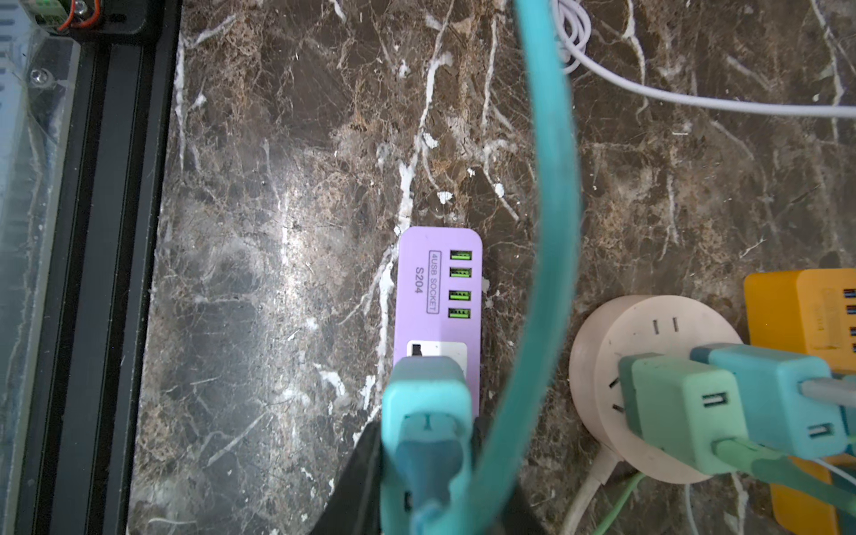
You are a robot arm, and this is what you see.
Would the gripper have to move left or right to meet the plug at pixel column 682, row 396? right
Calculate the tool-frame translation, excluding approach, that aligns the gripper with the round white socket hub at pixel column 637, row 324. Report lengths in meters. right 0.126, then down 0.022
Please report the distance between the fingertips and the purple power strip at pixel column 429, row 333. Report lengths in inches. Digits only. 3.0
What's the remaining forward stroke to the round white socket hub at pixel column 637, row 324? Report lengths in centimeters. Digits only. 8.1
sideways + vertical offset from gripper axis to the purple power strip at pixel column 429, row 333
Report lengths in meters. right 0.003, then down 0.021
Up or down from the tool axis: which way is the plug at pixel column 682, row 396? down
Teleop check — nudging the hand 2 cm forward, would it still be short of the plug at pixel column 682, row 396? yes
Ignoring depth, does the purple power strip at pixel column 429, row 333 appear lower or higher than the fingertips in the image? higher
